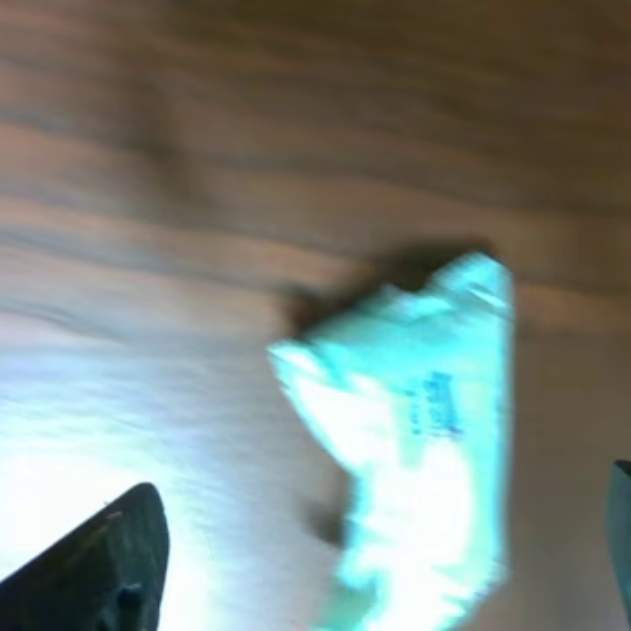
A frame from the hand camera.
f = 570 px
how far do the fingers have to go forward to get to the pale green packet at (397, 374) Roughly 7.4cm.
